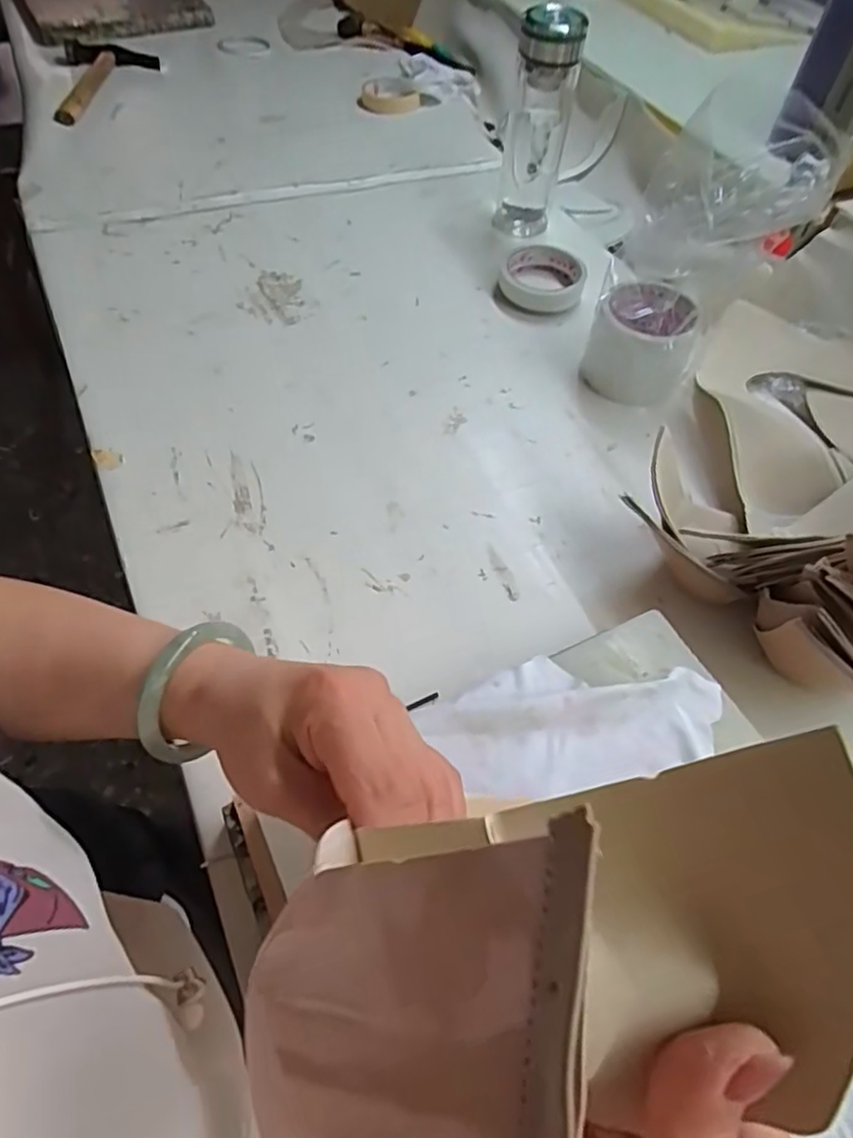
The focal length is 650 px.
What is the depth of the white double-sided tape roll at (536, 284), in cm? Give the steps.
Endpoints: (498, 280), (586, 280)
True span ≈ 9.7 cm
Span in the image = 586 - 498 = 88 px
Depth = focal length * true span / span in the image = 650 * 9.7 / 88 = 71.6 cm
